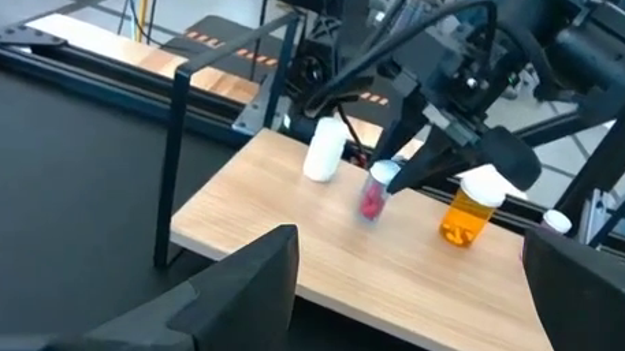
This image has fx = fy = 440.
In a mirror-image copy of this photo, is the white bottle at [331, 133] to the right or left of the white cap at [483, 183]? right
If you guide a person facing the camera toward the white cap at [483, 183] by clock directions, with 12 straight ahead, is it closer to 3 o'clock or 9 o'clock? 9 o'clock
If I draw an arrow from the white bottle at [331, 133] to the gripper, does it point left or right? right
